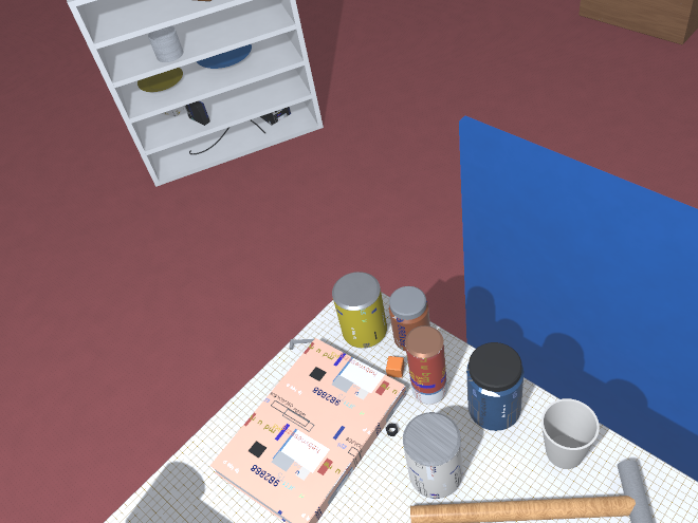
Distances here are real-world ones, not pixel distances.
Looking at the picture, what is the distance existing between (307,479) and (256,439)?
101mm

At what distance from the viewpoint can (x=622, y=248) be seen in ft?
3.93

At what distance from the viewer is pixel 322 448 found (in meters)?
0.99

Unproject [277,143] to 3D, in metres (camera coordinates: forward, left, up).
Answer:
(2.541, 0.259, 0.430)

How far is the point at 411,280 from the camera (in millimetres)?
2041

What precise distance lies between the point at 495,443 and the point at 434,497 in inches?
4.68

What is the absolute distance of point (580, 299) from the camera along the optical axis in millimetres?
1372

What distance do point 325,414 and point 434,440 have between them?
200mm

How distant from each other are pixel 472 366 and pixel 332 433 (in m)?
0.23

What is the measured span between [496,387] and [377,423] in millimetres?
193

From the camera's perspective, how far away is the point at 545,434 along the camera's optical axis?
0.90 m

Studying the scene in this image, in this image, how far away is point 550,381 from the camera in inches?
65.26

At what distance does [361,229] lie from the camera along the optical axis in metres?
2.20

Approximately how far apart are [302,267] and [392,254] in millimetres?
276

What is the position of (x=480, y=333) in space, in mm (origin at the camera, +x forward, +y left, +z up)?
(1736, -328, -179)

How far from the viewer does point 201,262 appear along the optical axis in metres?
2.21

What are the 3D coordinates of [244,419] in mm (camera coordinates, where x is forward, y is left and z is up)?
(1073, 157, -240)

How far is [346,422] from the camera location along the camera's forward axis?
1.01m
